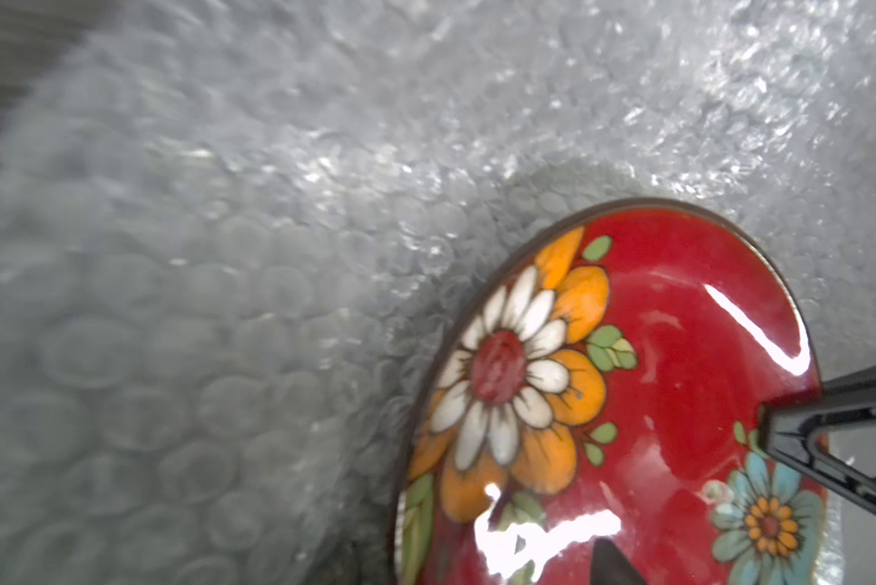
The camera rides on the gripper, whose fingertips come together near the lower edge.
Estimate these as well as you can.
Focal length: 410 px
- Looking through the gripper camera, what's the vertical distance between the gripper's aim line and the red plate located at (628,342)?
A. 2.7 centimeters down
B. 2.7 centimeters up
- B.
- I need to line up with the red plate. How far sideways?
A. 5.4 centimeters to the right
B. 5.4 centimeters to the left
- A.
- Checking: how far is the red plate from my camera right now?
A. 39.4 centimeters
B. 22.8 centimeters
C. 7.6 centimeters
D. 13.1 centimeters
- D.
